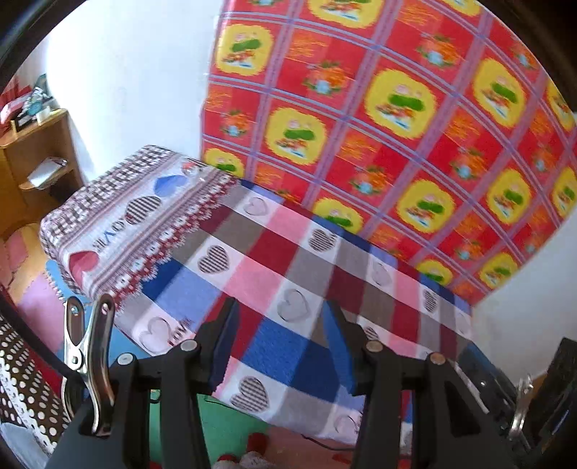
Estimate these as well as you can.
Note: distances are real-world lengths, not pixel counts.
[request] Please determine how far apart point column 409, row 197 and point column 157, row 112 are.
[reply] Looks like 63.8 centimetres.
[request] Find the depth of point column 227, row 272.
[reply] The camera is 33.4 centimetres from point column 227, row 272.
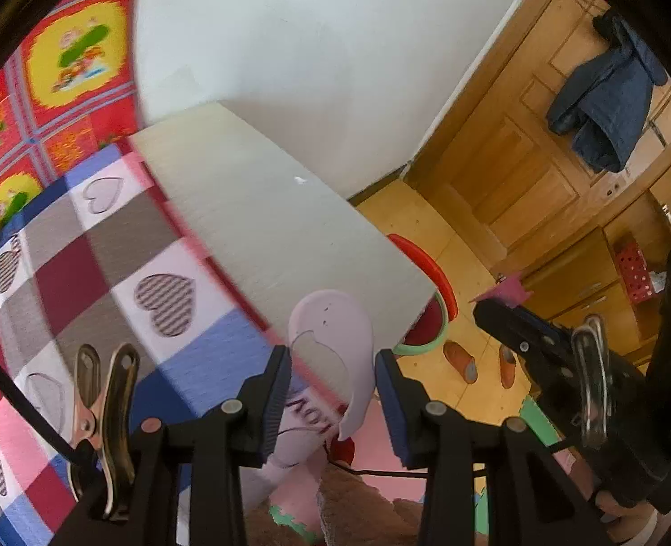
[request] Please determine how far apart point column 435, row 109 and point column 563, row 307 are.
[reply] Looks like 119.4 centimetres.
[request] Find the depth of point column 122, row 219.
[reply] The camera is 20.6 centimetres from point column 122, row 219.
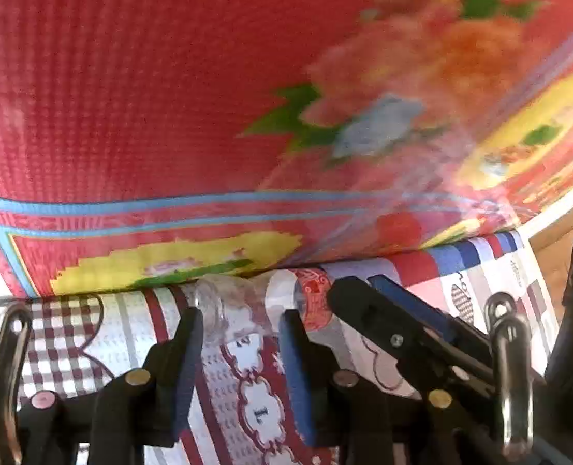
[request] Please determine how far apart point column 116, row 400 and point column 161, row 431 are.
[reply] Looks like 1.4 centimetres.
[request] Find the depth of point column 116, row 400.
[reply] The camera is 6.4 centimetres from point column 116, row 400.
